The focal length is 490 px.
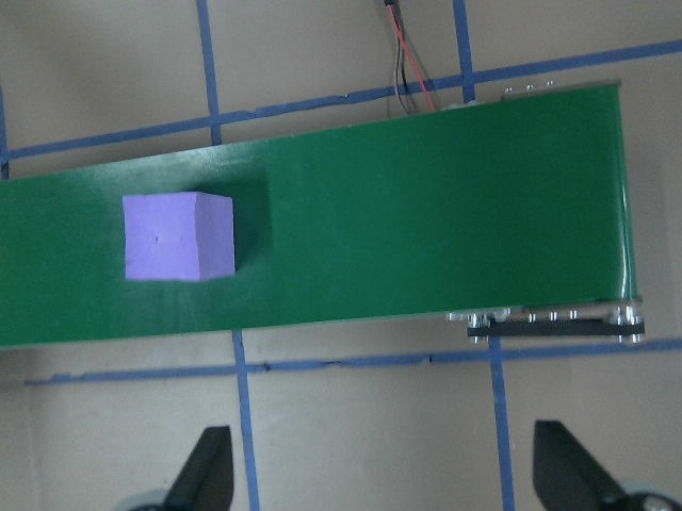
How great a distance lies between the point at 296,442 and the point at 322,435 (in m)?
0.03

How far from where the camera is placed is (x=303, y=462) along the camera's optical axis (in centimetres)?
47.2

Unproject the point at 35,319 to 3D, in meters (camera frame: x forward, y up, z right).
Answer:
(0.438, -0.058, -0.276)

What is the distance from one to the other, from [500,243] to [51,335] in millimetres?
388

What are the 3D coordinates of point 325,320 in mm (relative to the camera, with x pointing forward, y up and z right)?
(384, -52, -15)

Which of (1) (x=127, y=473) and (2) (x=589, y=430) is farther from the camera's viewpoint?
(1) (x=127, y=473)

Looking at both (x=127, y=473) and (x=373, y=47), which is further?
(x=127, y=473)

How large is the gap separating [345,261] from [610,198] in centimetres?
19.3

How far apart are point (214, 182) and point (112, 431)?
0.30 meters

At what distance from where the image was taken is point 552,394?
42.4 cm

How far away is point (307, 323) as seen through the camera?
0.39 meters

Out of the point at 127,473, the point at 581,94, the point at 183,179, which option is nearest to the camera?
the point at 581,94

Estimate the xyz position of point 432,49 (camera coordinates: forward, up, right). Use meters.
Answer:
(0.423, 0.176, 0.074)

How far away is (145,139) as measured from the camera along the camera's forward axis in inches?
19.02

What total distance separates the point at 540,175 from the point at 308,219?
0.17 meters

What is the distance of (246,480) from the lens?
0.48 metres

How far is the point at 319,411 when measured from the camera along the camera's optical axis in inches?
18.40

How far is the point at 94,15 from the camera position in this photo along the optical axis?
48.5 centimetres

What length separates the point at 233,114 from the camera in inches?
18.22

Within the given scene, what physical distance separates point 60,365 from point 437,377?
0.40 metres

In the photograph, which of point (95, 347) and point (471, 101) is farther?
point (95, 347)

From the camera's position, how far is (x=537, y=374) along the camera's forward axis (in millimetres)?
426

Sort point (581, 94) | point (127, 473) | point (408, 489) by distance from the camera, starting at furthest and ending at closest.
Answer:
1. point (127, 473)
2. point (408, 489)
3. point (581, 94)
